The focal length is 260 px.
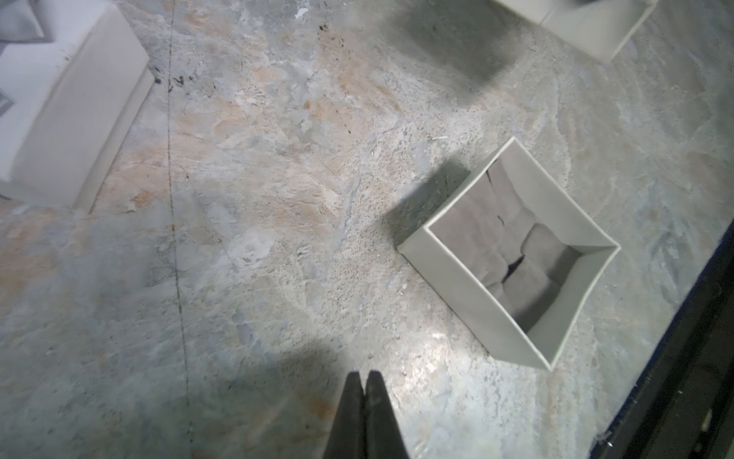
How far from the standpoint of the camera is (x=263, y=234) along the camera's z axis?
0.402ft

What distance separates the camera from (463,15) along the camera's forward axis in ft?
0.64

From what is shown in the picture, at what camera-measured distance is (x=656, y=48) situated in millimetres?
241

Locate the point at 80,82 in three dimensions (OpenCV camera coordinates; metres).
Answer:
(-0.102, -0.052, 0.093)

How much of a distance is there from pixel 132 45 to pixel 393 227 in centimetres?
13.8

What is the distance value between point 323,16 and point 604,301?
24.0 cm

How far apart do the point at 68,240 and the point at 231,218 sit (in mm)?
62

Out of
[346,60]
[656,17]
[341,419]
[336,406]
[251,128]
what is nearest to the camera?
[341,419]

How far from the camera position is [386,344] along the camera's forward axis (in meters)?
0.12

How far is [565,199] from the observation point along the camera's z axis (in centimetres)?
13.4

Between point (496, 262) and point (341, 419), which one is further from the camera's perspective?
point (496, 262)

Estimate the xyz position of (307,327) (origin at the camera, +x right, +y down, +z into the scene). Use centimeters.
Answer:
(-2.4, 3.9, 11.6)

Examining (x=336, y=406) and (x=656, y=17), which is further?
(x=656, y=17)

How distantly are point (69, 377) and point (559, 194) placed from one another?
8.89 inches

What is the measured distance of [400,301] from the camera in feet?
0.42

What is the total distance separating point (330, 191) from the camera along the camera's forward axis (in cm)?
13.5

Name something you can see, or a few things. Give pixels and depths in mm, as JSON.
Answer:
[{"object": "jewelry box", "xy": [469, 293], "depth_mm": 113}]

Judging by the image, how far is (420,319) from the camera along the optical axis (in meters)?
0.13
